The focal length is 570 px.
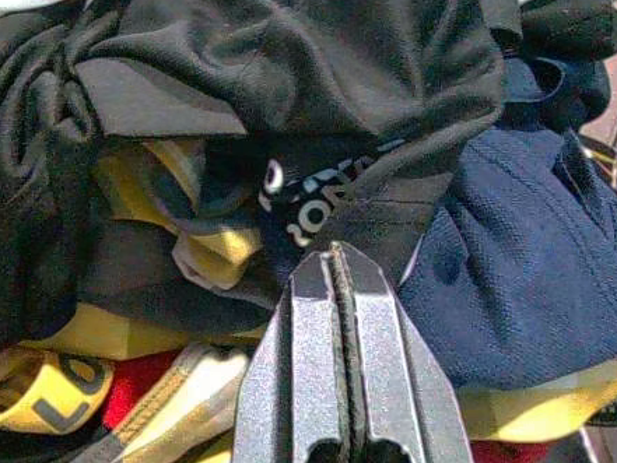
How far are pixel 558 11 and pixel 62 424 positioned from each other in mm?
238

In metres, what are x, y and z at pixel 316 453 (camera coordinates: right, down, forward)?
(0.001, 0.027, 0.070)

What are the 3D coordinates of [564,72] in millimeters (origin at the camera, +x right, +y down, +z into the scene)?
(95, -60, 215)

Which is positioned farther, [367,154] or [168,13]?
[168,13]

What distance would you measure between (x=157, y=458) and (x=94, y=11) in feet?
0.52

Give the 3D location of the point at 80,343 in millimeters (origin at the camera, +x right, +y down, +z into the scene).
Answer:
(-89, 43, 213)

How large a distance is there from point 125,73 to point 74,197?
0.04m

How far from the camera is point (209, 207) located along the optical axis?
18.3 cm

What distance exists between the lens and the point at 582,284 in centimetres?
19.5

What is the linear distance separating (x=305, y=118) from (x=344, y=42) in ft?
0.09

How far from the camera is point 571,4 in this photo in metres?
0.21

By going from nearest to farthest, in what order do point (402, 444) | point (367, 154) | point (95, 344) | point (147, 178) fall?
point (402, 444)
point (367, 154)
point (147, 178)
point (95, 344)

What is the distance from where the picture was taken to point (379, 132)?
14.4 cm

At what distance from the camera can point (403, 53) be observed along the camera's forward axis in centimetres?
15.4

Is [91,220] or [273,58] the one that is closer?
[273,58]

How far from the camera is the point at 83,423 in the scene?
0.706 ft

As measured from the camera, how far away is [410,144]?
0.494 feet

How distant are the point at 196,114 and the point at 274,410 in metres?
0.10

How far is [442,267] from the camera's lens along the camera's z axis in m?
0.17

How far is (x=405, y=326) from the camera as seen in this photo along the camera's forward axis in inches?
3.32

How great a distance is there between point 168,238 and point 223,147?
5.2 cm

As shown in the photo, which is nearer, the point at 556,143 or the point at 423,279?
the point at 423,279

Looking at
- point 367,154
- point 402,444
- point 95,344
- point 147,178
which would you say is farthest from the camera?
point 95,344
